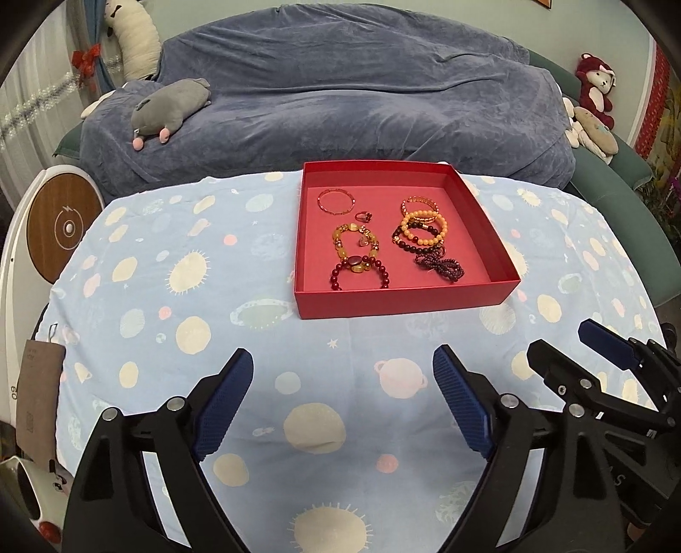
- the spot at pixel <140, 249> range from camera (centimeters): 33.0
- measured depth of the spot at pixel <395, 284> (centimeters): 29.5
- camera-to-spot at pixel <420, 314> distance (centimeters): 27.2
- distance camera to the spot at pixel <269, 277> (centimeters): 30.1
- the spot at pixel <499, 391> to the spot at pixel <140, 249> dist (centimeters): 52.6
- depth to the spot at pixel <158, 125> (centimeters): 69.5
